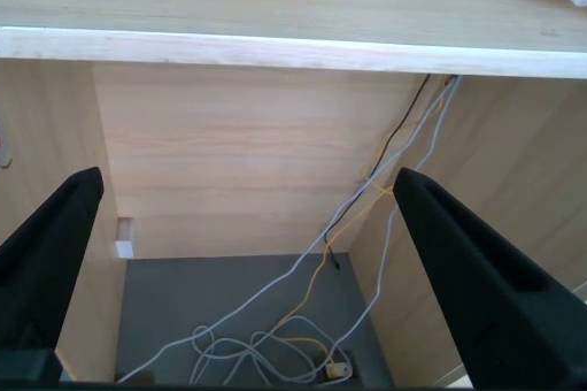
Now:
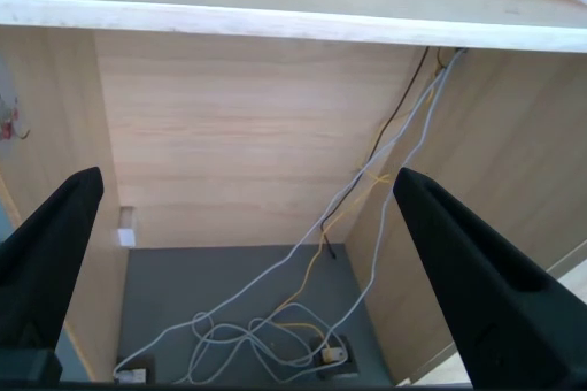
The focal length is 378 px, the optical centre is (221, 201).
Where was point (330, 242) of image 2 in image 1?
[334, 252]
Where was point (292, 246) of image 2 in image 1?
[296, 257]
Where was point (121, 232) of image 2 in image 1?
[118, 244]
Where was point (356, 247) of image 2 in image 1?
[361, 258]
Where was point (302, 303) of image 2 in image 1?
[306, 315]
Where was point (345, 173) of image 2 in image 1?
[349, 183]
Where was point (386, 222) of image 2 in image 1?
[392, 233]
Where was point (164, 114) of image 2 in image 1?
[162, 125]
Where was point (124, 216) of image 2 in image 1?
[122, 227]
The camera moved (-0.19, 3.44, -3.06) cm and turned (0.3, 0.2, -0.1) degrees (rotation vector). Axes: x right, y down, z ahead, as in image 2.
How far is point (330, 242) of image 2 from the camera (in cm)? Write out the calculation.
Match in image 1: (334, 252)
Lens distortion: small
With the camera's turn undone = (334, 252) rotated by (-0.3, -0.2, 0.1) degrees = (333, 254)
Disparity in y = 254 − 242 = 12 px
Pixels from centre = 254 − 201 = 53 px
Depth = (focal length × move down − pixels from centre × move ahead) ÷ disparity = (378 × 3.44 − 53 × (-3.06)) ÷ 12 = (1300.32 − (-162.18)) ÷ 12 = 1462.5 ÷ 12 = 121.9 cm
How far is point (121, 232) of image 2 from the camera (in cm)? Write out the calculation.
Match in image 1: (118, 244)
Lens distortion: small
With the camera's turn undone = (118, 244) rotated by (-0.3, -0.2, 0.1) degrees = (116, 246)
Disparity in y = 246 − 232 = 14 px
Pixels from centre = 246 − 201 = 45 px
Depth = (focal length × move down − pixels from centre × move ahead) ÷ disparity = (378 × 3.44 − 45 × (-3.06)) ÷ 14 = (1300.32 − (-137.7)) ÷ 14 = 1438.02 ÷ 14 = 102.7 cm
